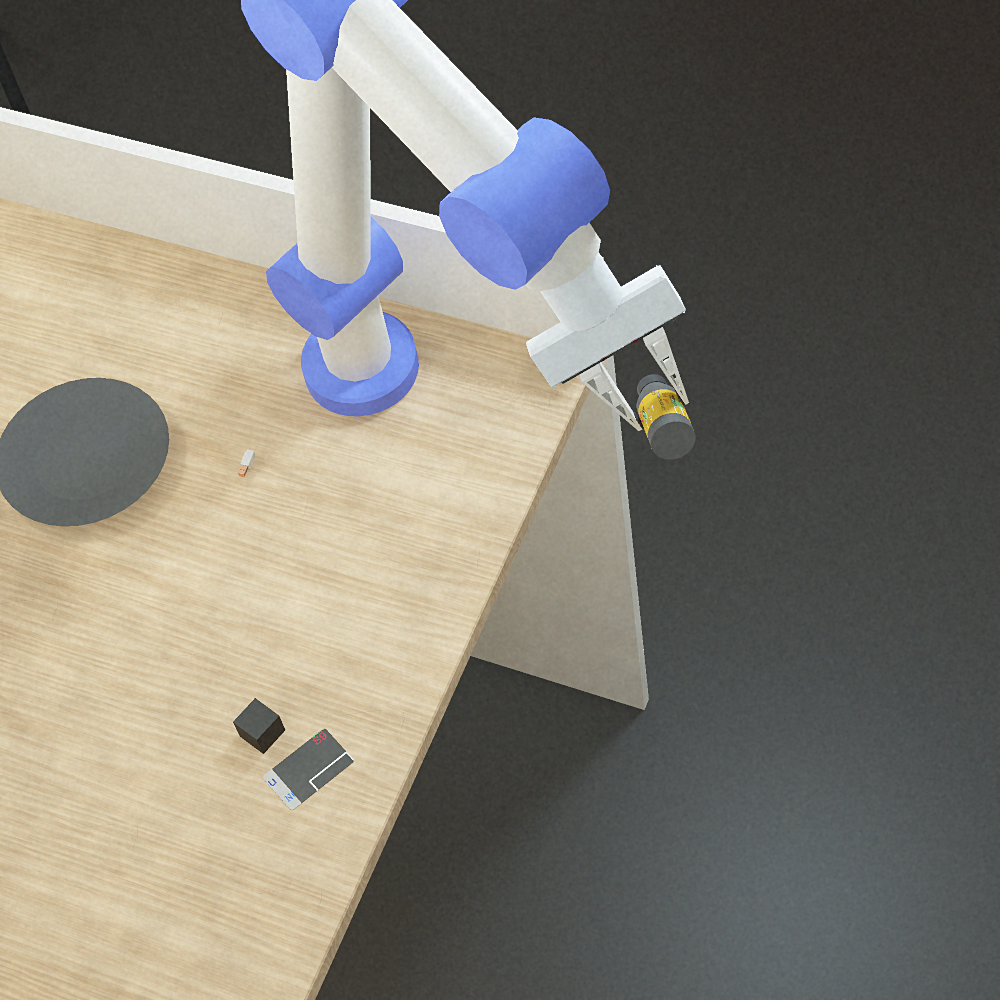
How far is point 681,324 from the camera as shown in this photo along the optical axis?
370.3 cm

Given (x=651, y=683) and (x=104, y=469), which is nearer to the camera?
(x=104, y=469)

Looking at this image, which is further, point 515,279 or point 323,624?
point 323,624

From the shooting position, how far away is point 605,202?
1.916 m

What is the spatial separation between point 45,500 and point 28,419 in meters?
0.119

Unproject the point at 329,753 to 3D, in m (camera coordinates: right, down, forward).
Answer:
(-0.184, 0.273, 2.280)

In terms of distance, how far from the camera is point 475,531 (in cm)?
241.1

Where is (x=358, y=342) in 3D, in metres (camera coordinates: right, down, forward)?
(-0.163, -0.181, 2.437)

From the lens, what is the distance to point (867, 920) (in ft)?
10.152

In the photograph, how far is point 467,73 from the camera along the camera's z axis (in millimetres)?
4074

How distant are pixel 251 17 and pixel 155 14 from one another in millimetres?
2419

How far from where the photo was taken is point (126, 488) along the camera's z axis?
2.481 metres

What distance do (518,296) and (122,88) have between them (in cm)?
191.6

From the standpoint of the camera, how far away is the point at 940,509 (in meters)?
3.449

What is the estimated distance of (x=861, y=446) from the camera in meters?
3.530

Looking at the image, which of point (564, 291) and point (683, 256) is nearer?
point (564, 291)

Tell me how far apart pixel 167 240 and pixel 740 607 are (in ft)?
3.883

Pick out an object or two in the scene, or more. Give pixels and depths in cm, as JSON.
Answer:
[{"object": "cube", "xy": [259, 726], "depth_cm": 226.7}, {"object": "plug", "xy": [246, 462], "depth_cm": 248.3}]
